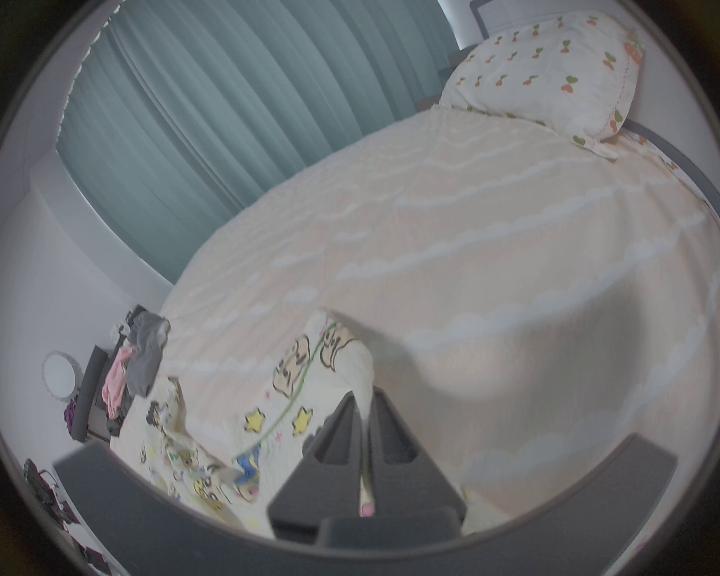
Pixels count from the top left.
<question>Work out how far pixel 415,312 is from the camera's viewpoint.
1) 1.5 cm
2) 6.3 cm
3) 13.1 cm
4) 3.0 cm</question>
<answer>3</answer>
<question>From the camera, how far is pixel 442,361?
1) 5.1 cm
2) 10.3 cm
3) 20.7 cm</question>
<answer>2</answer>
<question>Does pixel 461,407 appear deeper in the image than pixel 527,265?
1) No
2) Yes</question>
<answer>1</answer>
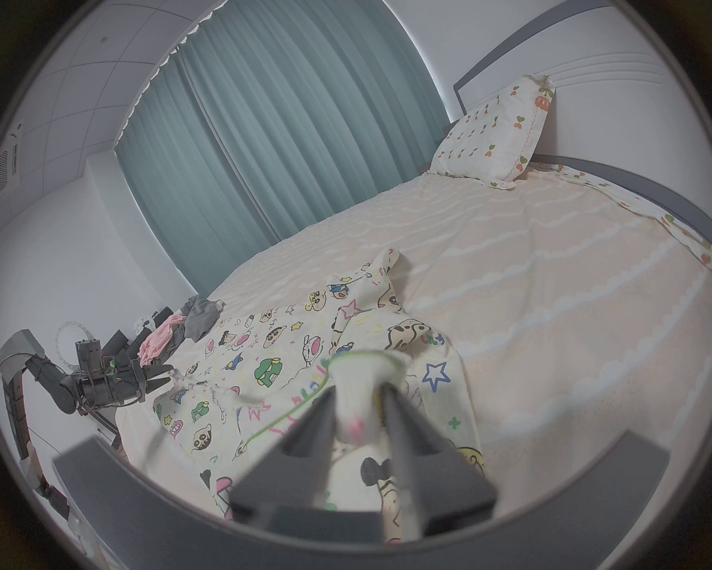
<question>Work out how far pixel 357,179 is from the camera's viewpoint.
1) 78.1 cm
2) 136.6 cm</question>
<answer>2</answer>
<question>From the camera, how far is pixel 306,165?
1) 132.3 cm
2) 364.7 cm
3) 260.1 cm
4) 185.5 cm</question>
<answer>1</answer>
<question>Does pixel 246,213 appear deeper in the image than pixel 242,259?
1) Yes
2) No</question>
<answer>2</answer>
